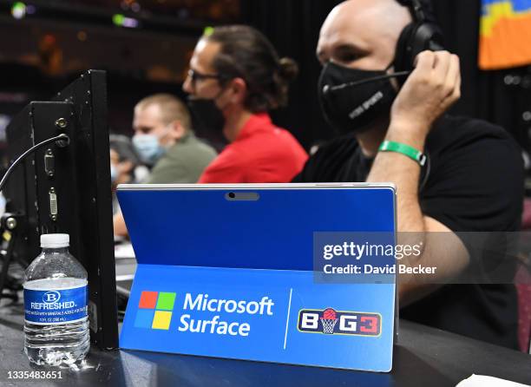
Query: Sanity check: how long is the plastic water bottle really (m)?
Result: 0.14
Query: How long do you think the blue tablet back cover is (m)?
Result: 0.29
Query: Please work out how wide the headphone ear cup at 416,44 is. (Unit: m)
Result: 0.06
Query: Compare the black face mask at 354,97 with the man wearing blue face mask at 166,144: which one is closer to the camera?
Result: black face mask
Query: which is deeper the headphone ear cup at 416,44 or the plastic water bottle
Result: headphone ear cup
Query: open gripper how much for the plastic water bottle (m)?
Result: 0.07
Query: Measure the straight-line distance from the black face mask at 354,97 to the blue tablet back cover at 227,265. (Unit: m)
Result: 0.47
